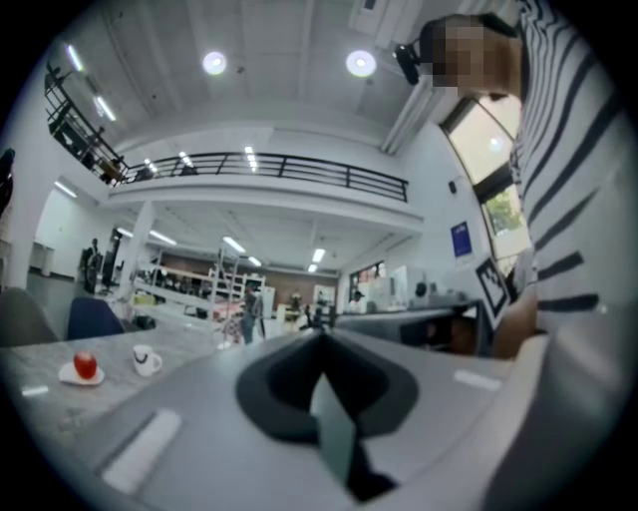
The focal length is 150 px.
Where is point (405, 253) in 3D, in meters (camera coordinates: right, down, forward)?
(1.835, -0.043, 2.985)

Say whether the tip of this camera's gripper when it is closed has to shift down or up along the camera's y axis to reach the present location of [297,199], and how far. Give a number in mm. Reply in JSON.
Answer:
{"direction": "up", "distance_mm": 921}

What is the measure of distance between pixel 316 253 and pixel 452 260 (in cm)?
301.6

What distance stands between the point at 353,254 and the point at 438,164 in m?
3.516

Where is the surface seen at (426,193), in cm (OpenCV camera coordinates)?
(204.3, -119.5, 242.3)

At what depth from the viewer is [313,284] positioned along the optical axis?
6457 mm

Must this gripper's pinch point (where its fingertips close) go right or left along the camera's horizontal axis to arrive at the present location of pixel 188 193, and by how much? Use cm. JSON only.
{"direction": "left", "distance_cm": 231.9}

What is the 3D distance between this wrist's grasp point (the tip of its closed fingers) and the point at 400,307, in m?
2.686

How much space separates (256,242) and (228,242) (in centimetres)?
92.1

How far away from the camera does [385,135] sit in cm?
321.0

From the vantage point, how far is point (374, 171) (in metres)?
2.879

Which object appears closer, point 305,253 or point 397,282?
point 397,282

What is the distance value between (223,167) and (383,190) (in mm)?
3311

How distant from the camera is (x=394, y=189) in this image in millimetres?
2960

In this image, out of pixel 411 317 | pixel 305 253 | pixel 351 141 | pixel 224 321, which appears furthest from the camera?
pixel 305 253

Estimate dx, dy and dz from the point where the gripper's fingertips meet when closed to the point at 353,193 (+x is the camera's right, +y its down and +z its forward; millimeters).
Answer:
(539, -1073, 2224)

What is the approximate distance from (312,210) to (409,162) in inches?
111.31

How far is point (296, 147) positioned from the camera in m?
3.035

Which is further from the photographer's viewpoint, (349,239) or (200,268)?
(200,268)

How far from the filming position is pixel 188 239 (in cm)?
460.2

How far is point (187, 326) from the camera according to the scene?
181.3 cm

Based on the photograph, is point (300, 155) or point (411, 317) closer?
point (411, 317)

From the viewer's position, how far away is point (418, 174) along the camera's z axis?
265.2 cm

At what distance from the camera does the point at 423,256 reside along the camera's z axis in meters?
2.445

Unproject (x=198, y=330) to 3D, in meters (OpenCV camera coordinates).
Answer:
(-1.896, 1.188, 1.822)

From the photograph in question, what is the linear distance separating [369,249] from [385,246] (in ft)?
2.592

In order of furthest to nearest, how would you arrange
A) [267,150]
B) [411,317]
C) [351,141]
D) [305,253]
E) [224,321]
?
[305,253]
[351,141]
[267,150]
[224,321]
[411,317]
